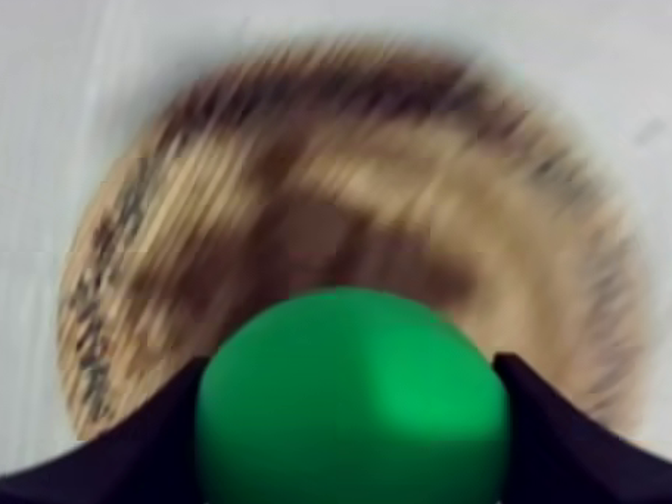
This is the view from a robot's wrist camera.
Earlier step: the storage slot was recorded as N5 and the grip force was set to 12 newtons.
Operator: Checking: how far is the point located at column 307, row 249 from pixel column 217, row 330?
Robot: 6 cm
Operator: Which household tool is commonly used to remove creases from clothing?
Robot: A clothes iron
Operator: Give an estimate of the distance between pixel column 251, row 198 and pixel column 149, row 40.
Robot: 10 cm
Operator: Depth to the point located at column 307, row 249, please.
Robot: 28 cm
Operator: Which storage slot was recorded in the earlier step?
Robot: Slot N5
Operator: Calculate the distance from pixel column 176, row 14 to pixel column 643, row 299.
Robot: 29 cm
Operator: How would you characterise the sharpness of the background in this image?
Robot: The background is heavily blurred, with visible streaking.
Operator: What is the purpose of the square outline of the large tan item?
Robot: Its outline is round, not square.
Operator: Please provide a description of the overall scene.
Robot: A smooth green rounded object appears at the bottom of the view between two dark gripper fingers. Behind it is a large, round, tan and brown item with a darker patterned rim, resting on a pale surface.
